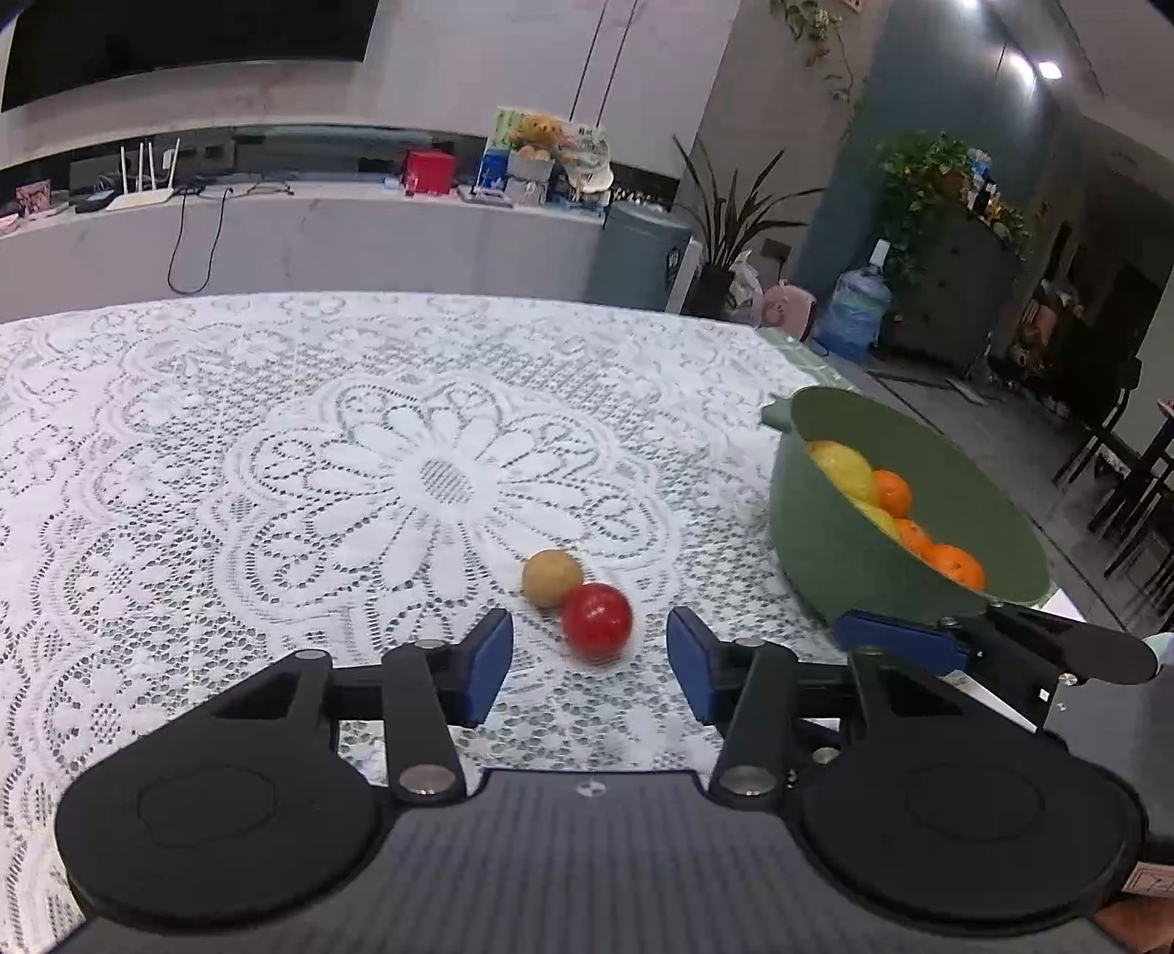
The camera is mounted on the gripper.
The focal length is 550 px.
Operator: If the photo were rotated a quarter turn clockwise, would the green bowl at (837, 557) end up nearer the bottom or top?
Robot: bottom
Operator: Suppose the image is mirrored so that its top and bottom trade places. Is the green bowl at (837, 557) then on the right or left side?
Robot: right
